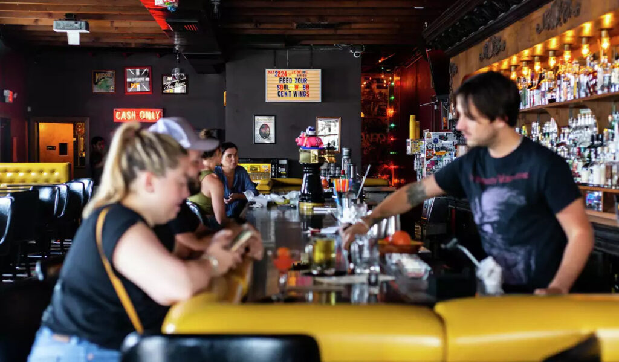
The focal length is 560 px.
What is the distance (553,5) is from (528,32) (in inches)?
21.4

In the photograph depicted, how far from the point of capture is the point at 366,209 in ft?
10.6

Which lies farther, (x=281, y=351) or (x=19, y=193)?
(x=19, y=193)

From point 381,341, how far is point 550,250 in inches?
47.8

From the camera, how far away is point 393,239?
2426 mm

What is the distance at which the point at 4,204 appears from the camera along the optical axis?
4801 millimetres

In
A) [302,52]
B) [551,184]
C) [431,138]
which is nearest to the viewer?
[551,184]

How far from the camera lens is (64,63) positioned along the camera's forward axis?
1270 centimetres

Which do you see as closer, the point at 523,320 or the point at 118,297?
the point at 523,320

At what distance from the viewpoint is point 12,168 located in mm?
9664

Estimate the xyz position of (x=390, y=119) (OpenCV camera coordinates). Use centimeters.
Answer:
(218, -164, 1499)

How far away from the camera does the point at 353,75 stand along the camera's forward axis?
36.9ft

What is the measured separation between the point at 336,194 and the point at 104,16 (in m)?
6.84

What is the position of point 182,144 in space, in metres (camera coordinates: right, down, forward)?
(-0.44, -0.13, 1.96)

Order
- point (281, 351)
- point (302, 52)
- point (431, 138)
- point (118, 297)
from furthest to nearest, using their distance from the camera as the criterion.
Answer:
point (302, 52), point (431, 138), point (118, 297), point (281, 351)

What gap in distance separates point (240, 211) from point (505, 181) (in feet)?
11.5

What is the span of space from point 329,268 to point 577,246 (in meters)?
0.87

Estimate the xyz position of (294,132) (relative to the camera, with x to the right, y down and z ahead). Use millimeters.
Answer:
(-310, -973, 11250)

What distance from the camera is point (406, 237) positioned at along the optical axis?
240 centimetres

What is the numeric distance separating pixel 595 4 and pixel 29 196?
4.95m

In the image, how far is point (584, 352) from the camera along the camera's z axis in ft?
3.69

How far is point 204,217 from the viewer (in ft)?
14.9

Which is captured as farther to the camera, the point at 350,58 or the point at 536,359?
the point at 350,58
